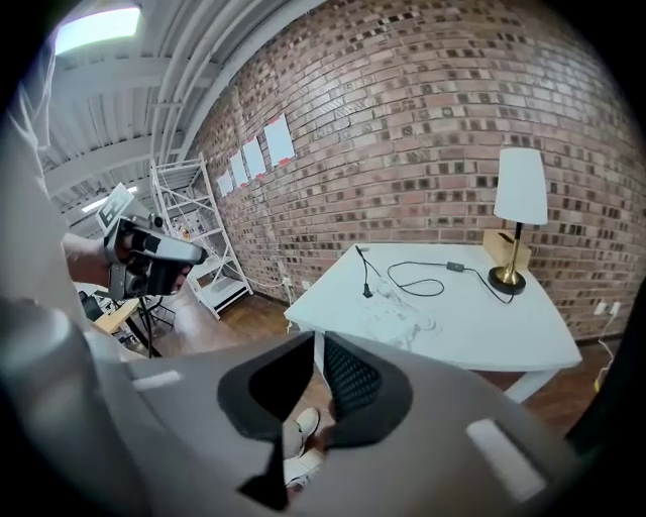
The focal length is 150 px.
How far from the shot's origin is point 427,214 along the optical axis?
24.31 inches

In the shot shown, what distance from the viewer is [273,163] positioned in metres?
0.949

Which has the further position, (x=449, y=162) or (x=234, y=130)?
(x=234, y=130)

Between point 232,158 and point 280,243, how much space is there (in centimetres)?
93.4

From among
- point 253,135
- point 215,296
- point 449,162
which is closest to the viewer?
point 449,162

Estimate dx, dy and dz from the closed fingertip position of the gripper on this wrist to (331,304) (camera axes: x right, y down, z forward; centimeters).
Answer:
(3.8, 9.5, 34.5)

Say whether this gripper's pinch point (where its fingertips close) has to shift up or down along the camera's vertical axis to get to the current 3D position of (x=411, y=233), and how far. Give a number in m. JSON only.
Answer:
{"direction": "up", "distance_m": 0.164}

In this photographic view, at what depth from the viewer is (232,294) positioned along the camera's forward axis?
73.62 inches

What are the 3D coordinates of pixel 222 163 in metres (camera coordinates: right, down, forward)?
(-1.007, -0.947, 1.255)

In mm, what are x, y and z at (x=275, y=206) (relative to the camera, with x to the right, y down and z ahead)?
(-357, -382, 1121)

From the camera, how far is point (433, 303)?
13.58 inches

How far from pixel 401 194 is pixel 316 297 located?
0.602 meters

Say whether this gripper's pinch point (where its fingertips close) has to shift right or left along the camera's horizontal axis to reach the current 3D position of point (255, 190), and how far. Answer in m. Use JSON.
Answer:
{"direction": "left", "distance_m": 0.540}

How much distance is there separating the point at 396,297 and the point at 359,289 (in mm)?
136

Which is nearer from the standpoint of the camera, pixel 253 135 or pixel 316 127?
pixel 316 127

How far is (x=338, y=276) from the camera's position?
0.599 meters

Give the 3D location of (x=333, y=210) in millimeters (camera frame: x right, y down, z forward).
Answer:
(72, -268, 878)

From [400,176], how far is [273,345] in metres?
0.784

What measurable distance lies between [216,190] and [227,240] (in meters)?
0.637

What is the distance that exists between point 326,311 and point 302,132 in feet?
3.113

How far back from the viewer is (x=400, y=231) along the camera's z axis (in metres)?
0.724

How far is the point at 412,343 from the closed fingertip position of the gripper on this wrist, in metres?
0.286

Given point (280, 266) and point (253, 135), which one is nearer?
point (253, 135)

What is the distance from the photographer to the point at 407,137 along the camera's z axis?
1.696 ft

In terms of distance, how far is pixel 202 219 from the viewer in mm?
2160

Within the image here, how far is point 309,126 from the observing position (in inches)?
28.06

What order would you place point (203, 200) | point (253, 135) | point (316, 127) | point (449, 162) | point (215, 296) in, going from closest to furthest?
point (449, 162) → point (316, 127) → point (253, 135) → point (203, 200) → point (215, 296)
